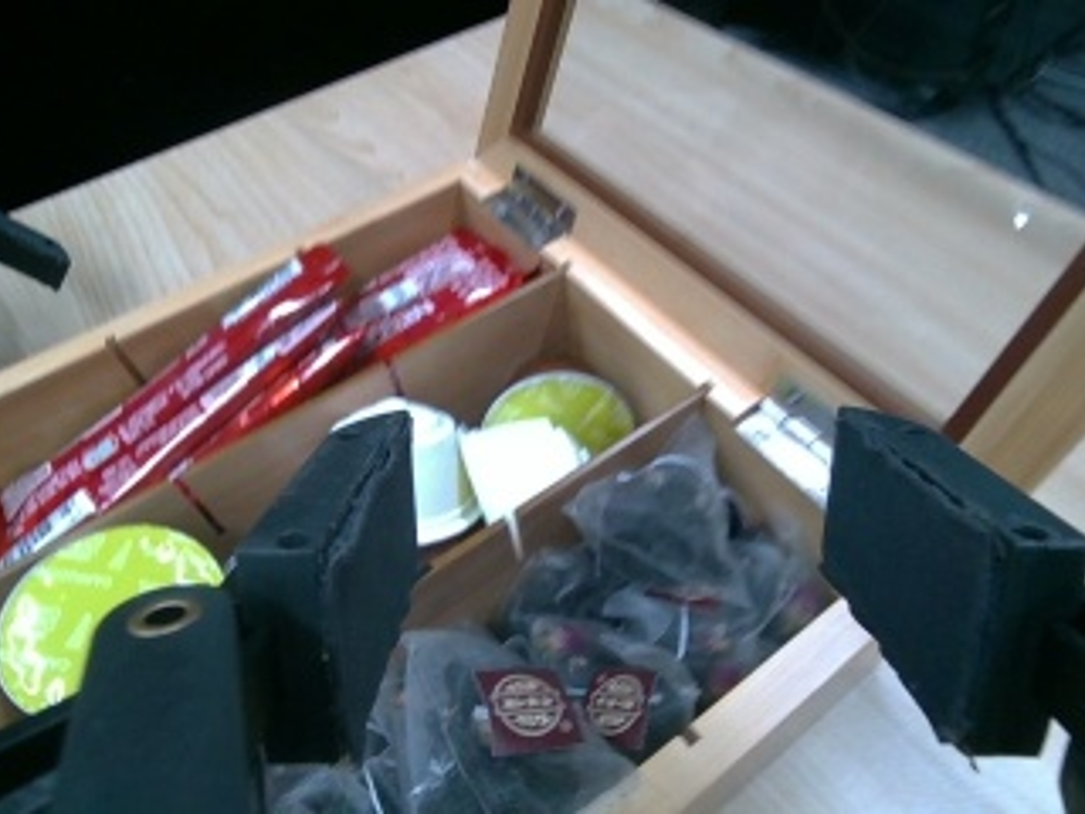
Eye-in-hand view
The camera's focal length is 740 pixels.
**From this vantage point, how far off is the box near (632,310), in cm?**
about 23.6 cm

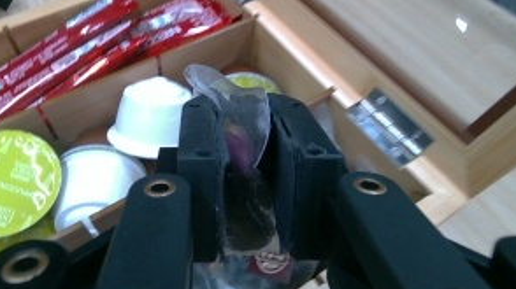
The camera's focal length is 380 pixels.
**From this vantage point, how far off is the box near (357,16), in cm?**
about 21.7 cm

